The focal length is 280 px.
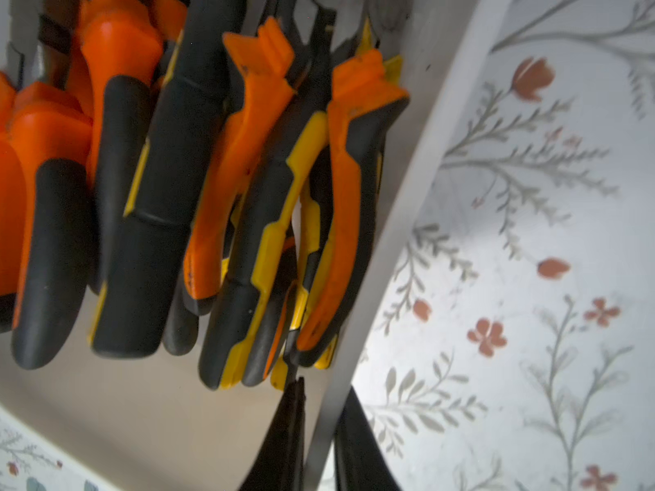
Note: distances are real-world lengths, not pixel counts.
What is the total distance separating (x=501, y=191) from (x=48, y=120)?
16.2 cm

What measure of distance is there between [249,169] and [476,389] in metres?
0.138

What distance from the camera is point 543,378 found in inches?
5.05

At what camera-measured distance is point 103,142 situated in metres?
0.079

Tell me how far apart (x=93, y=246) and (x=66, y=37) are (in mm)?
66

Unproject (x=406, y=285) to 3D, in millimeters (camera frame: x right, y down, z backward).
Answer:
(38, 18, -133)

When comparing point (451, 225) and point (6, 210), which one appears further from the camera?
point (451, 225)

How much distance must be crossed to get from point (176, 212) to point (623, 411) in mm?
192

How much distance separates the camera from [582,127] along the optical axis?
0.110m

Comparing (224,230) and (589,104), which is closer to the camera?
(224,230)

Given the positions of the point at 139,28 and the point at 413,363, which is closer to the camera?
the point at 139,28

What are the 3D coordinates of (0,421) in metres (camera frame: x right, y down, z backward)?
(-0.254, 0.127, -0.210)

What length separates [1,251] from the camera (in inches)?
3.39

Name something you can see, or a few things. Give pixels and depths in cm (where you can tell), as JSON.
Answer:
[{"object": "pliers", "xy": [213, 179], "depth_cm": 7.8}, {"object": "storage box", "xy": [132, 404]}]

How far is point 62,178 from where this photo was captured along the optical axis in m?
0.079

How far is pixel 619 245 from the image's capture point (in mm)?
114

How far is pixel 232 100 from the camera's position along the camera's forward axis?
75mm

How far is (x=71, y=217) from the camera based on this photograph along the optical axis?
7.9 centimetres
